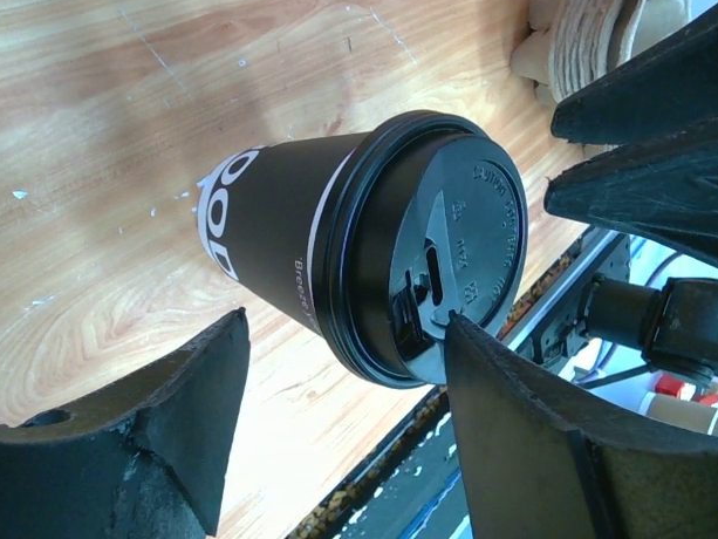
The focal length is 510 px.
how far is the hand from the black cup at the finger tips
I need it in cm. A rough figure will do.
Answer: About 3 cm
